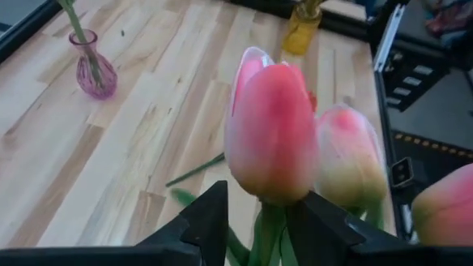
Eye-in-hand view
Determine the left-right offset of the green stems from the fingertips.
Right 0.4 cm
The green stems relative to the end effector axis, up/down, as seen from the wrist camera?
Down 1.7 cm
